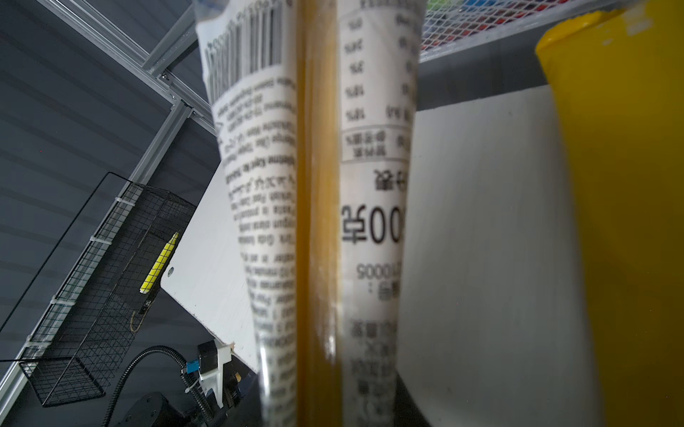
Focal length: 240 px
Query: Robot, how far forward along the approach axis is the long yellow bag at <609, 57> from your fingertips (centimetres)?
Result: Approx. 4.4 centimetres
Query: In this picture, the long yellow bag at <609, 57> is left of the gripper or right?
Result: Right
